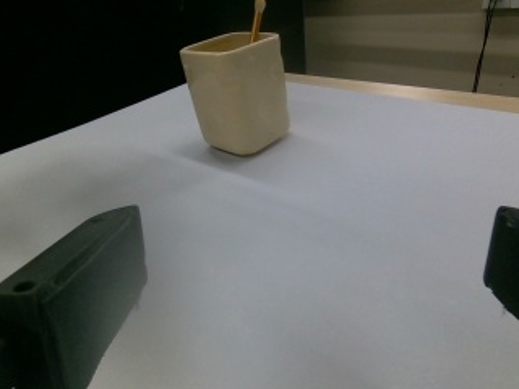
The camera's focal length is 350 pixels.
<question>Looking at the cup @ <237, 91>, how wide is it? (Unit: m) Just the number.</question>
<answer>0.10</answer>
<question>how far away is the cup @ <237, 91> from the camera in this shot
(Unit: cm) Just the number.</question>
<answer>33</answer>
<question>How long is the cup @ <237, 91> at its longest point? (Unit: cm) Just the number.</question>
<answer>14</answer>
